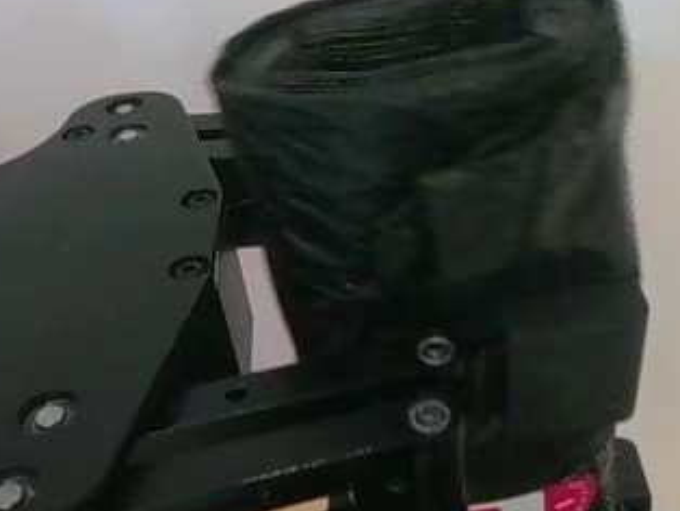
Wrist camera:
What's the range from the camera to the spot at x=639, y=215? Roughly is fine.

25 cm

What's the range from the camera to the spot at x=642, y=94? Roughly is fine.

23 cm

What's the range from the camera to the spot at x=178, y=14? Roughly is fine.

33 cm

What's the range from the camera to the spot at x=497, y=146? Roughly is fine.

8 cm

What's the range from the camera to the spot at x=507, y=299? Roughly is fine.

9 cm

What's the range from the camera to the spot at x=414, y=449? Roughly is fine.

9 cm

